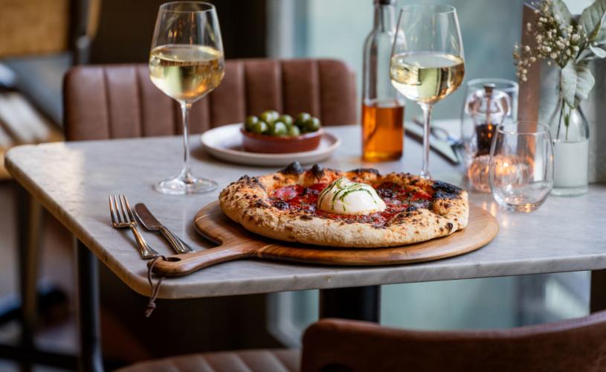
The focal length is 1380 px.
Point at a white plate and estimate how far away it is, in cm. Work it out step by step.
Pixel: (235, 152)
Opposite edges: (202, 144), (331, 153)
Size in the image = sqrt((331 - 202)**2 + (153 - 144)**2) = 129 px
True size ~ 18.2 cm
Distance = focal length * true size / size in the image = 1380 * 18.2 / 129 = 194.7 cm
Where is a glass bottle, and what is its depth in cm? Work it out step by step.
Pixel: (569, 149)
Opposite edges: (561, 92), (572, 196)
Size in the image = sqrt((572 - 561)**2 + (196 - 92)**2) = 105 px
True size ~ 13.2 cm
Distance = focal length * true size / size in the image = 1380 * 13.2 / 105 = 173.5 cm
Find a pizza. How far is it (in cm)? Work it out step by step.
Pixel: (346, 207)
Opposite edges: (221, 202), (468, 211)
Size in the image = sqrt((468 - 221)**2 + (211 - 202)**2) = 247 px
True size ~ 28.1 cm
Distance = focal length * true size / size in the image = 1380 * 28.1 / 247 = 157.0 cm
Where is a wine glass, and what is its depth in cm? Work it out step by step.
Pixel: (427, 60)
Opposite edges: (424, 176), (428, 5)
Size in the image = sqrt((428 - 424)**2 + (176 - 5)**2) = 171 px
True size ~ 21.5 cm
Distance = focal length * true size / size in the image = 1380 * 21.5 / 171 = 173.5 cm
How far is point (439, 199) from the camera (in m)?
1.594
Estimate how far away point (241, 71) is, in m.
2.383
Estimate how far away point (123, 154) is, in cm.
195.5
